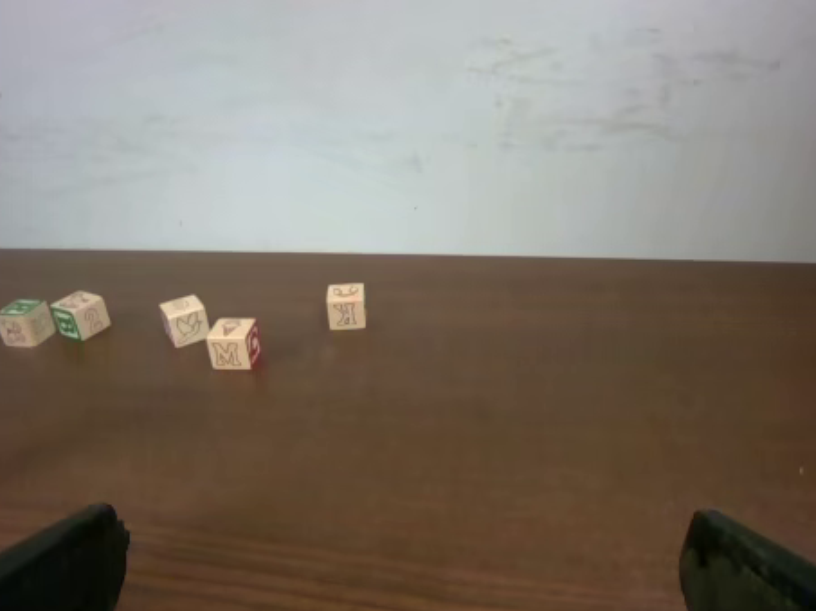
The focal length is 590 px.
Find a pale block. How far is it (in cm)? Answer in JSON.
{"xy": [78, 309], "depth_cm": 48.8}
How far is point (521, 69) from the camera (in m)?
0.529
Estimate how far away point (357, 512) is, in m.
0.321
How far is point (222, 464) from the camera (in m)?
0.360
